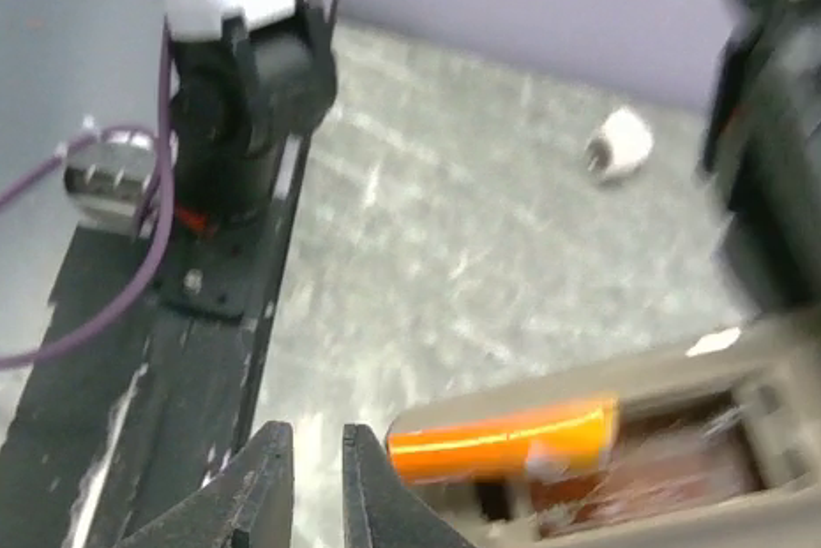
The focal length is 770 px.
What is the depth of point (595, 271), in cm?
57.6
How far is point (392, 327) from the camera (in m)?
0.506
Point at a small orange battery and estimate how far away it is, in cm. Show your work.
Location: (546, 444)
Edges: (501, 417), (512, 477)
Size in pixels = √((512 - 501)² + (477 - 417)²) = 61 px
Physical size ≈ 1.2 cm
Depth = focal length × physical size / size in pixels = 770 × 1.2 / 61 = 15.1 cm
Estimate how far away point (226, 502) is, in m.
0.102
